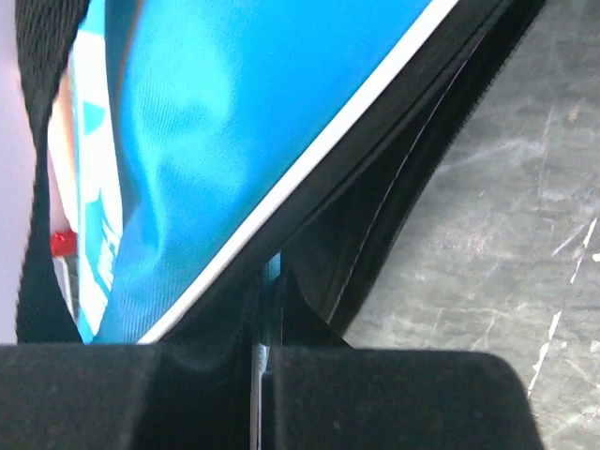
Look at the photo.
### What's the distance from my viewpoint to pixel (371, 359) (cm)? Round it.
Around 3 cm.

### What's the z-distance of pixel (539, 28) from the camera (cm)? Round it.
Approximately 21 cm.

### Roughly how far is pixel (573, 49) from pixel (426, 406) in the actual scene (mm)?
They're about 245 mm apart.

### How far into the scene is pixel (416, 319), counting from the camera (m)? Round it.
The depth is 0.31 m.

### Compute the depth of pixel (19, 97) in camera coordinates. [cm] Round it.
45 cm.

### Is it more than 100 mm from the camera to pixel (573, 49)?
yes

